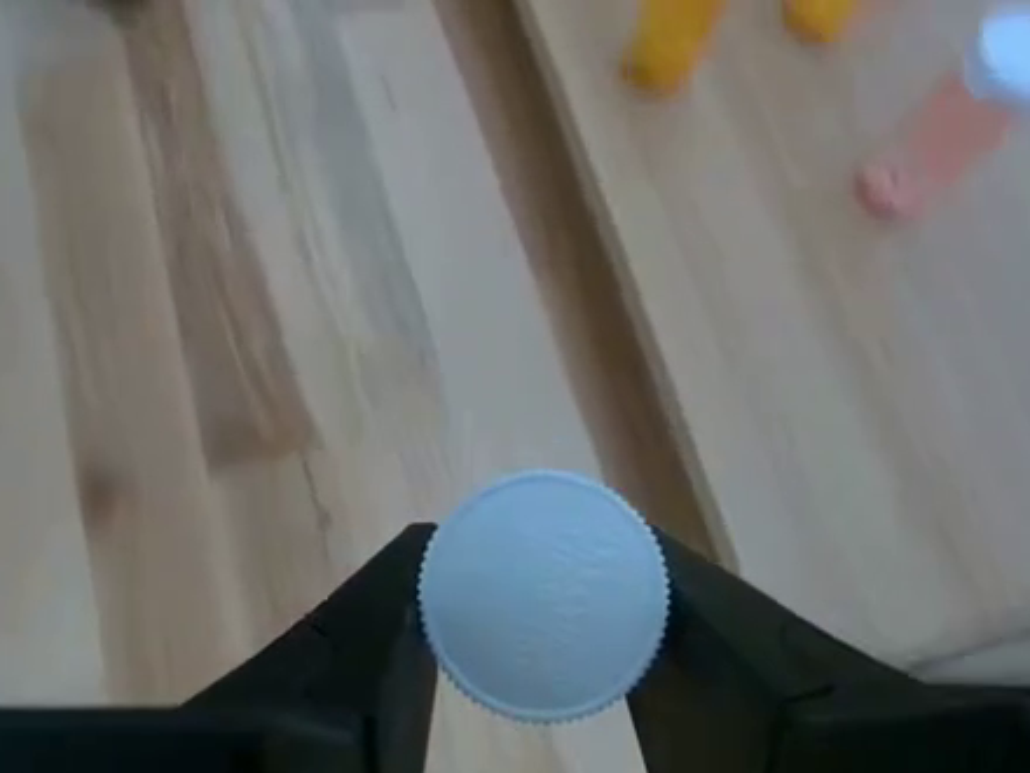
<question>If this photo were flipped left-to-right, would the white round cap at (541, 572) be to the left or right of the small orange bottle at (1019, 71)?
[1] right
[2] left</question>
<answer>[1] right</answer>
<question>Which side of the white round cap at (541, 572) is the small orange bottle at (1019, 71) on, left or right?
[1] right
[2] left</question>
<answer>[1] right</answer>
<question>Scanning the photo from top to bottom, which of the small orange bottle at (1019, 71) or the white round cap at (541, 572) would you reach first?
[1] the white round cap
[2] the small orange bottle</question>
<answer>[2] the small orange bottle</answer>
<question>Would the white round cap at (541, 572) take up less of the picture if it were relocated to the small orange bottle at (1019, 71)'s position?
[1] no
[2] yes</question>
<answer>[2] yes</answer>
